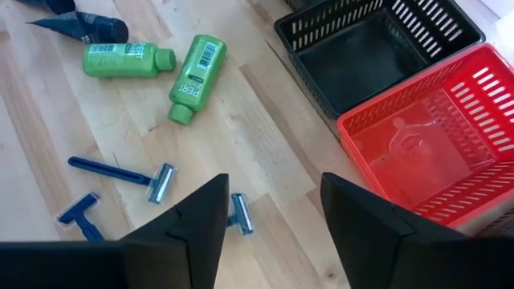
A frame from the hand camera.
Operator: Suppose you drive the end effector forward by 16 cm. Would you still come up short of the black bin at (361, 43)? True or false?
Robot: True.
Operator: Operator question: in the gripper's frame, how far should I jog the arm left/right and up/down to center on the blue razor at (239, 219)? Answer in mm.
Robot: You'd move 26 mm to the left and 97 mm down.
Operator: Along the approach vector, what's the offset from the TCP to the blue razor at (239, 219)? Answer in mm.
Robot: About 108 mm, forward only.
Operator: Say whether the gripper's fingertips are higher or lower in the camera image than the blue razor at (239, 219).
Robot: In the camera image, the gripper's fingertips appear higher than the blue razor at (239, 219).
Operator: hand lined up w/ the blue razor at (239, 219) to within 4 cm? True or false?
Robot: False.
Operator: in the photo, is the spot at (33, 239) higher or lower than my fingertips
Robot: In the photo, the spot at (33, 239) appears lower than the fingertips.
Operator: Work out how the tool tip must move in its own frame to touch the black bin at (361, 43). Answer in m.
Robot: The TCP reaches the black bin at (361, 43) after a tool-frame translation of 0.107 m to the right, 0.058 m up and 0.215 m forward.
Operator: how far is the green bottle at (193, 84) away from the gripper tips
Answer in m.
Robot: About 0.190 m straight-line.
